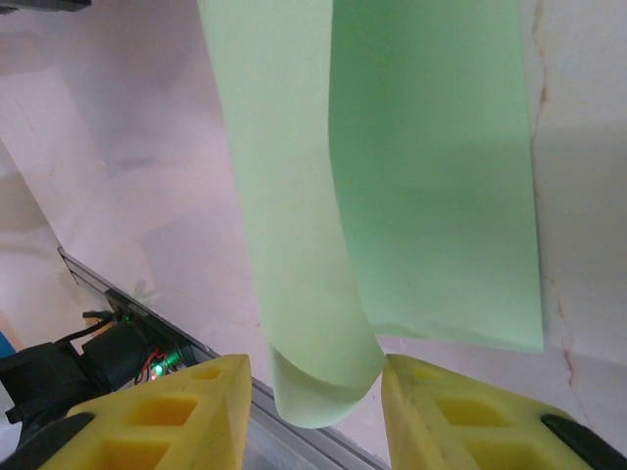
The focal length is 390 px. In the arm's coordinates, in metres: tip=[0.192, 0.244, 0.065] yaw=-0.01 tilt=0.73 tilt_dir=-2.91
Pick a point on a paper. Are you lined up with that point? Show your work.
Paper: pixel (412, 97)
Going straight down, the gripper lands at: (317, 372)
Gap right in the image ≈ -0.014 m, ignoring height (the point only appears right of the landing spot because of the viewpoint)
Gap up in the image ≈ 0.052 m
Image right, in the arm's axes = (cos(yaw), sin(yaw)) = (cos(-0.01), sin(-0.01)) = (1.000, -0.010)
Image up, in the arm's axes = (-sin(yaw), cos(yaw)) = (0.010, 1.000)
Move = gap right × image right + gap up × image up = -0.014 × (1.000, -0.010) + 0.052 × (0.010, 1.000) = (-0.013, 0.052) m
New position = tip + move = (0.192, 0.244) + (-0.013, 0.052) = (0.179, 0.296) m
Distance to move = √((-0.013)² + 0.052²) = 0.054 m
Lined up (within 0.02 m)? 0.054 ≥ 0.02, so no
